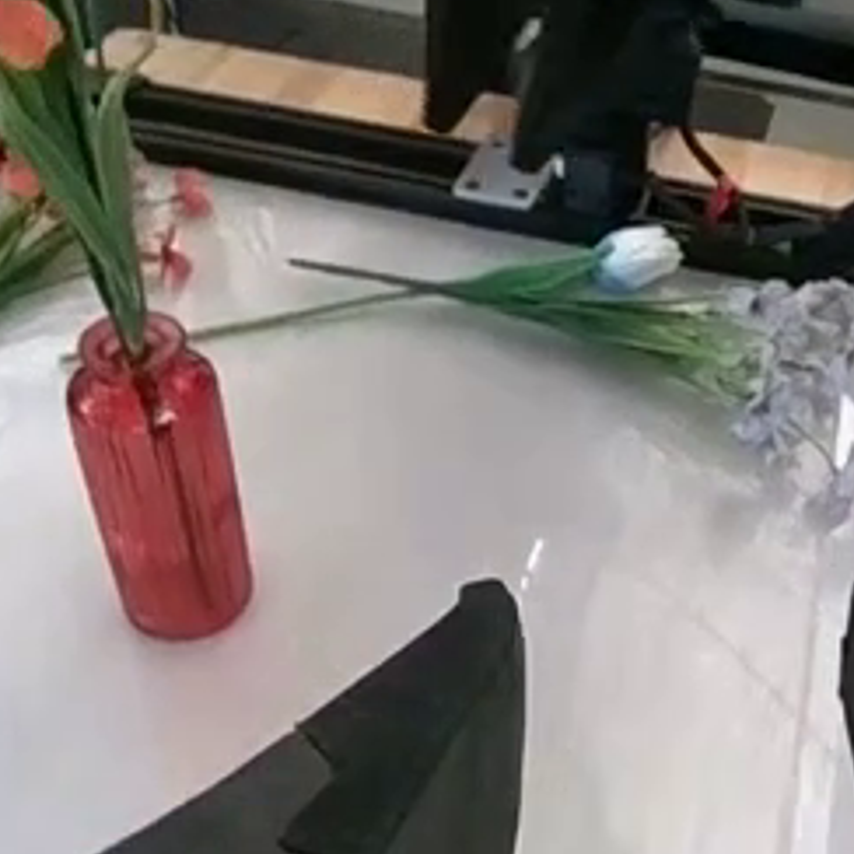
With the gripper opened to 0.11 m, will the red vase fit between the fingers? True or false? True.
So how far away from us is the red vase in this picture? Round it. 0.38 m.
